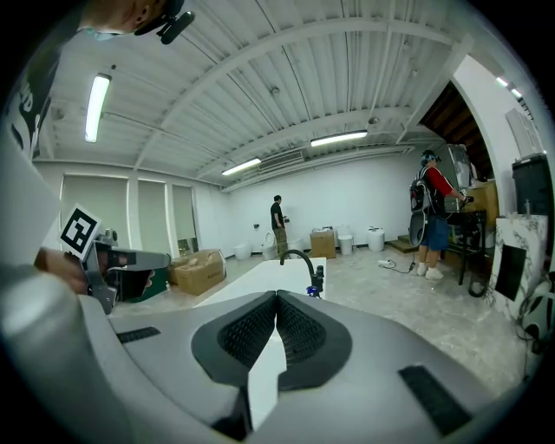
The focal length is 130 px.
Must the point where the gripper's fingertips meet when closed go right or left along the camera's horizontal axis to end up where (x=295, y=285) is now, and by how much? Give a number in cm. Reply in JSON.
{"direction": "right", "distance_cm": 14.2}

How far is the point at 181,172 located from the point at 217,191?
4.826 feet

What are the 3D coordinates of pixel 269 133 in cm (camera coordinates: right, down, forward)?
(-17.5, -186.6, 234.8)

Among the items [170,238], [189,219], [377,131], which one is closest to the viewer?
[377,131]

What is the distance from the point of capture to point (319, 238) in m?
2.891

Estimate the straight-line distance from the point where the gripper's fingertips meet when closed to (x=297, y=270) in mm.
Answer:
1208

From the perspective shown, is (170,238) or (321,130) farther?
(170,238)

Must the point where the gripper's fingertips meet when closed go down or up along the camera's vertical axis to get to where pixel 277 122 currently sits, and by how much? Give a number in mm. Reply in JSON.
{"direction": "up", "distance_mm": 1937}

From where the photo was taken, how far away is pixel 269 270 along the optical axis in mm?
1308

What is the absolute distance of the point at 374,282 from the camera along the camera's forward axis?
4.933 ft

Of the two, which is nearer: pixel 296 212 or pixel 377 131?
pixel 377 131

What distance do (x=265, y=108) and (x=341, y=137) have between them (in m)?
1.494

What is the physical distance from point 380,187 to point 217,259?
4372 mm

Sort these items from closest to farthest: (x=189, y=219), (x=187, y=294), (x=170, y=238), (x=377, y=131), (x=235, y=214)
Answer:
(x=187, y=294) → (x=377, y=131) → (x=170, y=238) → (x=189, y=219) → (x=235, y=214)

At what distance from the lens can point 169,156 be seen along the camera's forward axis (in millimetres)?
2225

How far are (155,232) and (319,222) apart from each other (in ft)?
14.121

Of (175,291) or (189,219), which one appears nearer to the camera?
(175,291)

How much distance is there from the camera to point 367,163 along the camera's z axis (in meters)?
3.046

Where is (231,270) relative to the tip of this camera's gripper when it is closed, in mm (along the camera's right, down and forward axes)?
(-1151, 1100, 2999)

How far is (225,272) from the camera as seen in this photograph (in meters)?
2.565

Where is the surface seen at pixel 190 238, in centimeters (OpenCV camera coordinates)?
(-249.5, 38.7, 332.0)

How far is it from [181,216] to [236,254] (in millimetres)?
2006

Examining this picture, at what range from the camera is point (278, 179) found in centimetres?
400.4

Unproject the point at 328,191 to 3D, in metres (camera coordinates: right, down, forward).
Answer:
(1.421, -0.940, 3.495)

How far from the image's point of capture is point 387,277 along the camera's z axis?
4.984ft

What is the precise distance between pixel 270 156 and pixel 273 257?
111.83 inches

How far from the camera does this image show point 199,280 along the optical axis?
1.948m
